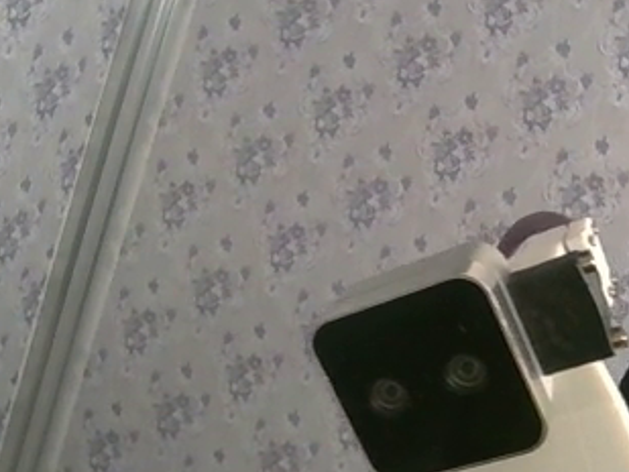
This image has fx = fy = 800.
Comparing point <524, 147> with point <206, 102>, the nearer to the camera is point <524, 147>.
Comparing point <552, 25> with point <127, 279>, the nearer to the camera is point <552, 25>.
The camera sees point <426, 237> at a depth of 69 centimeters.
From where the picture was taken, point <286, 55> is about 73 centimeters away.
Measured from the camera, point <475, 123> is 67 centimeters away.
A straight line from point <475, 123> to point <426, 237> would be 11 centimeters long.
